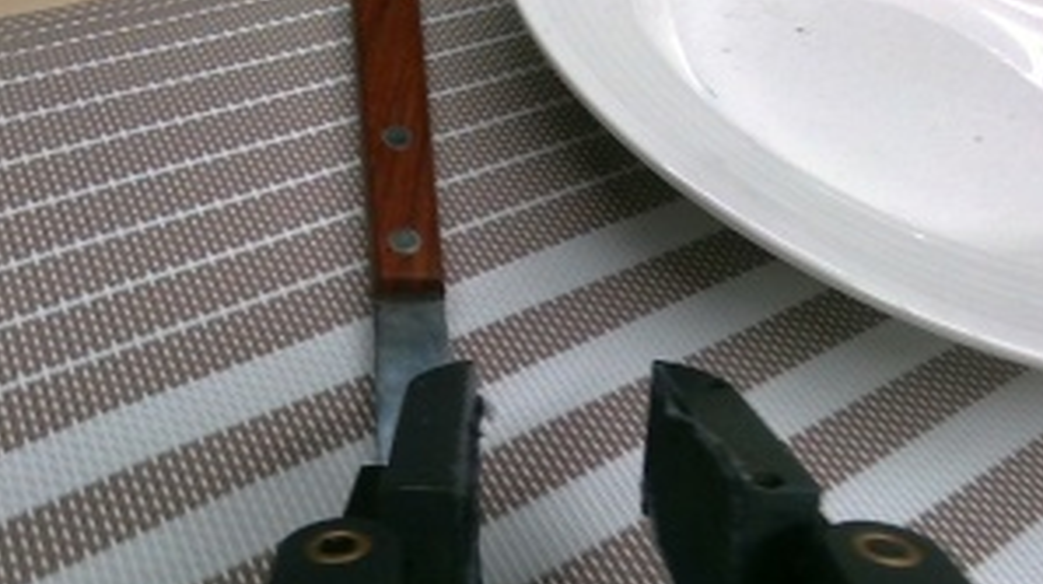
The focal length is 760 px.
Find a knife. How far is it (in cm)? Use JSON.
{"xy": [411, 333], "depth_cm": 13.4}
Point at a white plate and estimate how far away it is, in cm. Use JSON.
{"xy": [953, 124], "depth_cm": 17.7}
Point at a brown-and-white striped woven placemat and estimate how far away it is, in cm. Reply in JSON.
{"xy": [78, 176], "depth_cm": 14.9}
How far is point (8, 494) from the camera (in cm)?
11.6
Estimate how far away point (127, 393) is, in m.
0.127
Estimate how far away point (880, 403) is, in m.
0.142
